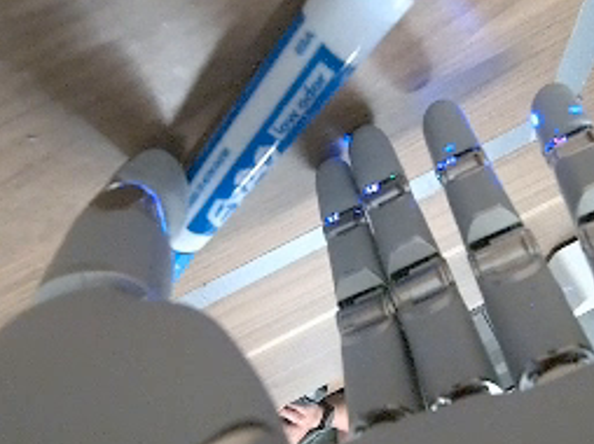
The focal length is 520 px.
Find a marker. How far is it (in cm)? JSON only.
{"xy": [358, 3], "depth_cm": 11.4}
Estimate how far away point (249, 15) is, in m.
0.121
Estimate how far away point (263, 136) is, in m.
0.135
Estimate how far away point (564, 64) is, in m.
0.200
